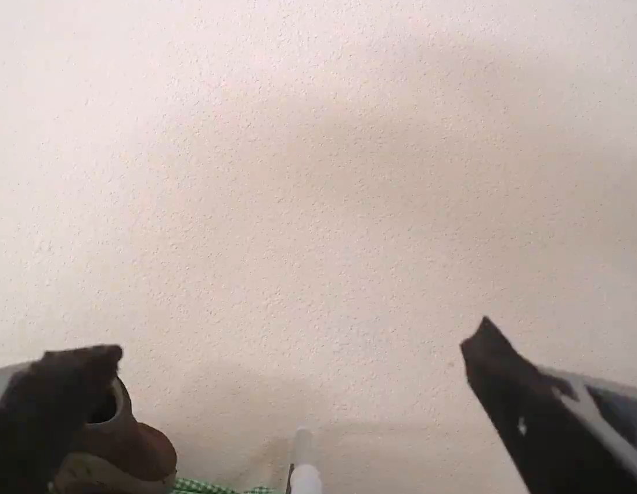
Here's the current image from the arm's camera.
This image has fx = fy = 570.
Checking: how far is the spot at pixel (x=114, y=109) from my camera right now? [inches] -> About 25.4in.
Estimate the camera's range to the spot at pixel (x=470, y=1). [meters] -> I'd estimate 0.688m.
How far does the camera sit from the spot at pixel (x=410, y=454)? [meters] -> 0.559m from the camera.
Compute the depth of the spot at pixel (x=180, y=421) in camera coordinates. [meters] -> 0.562m or so.
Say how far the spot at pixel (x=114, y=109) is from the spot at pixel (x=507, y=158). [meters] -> It's about 0.462m.
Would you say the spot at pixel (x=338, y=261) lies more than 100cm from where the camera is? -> Nope
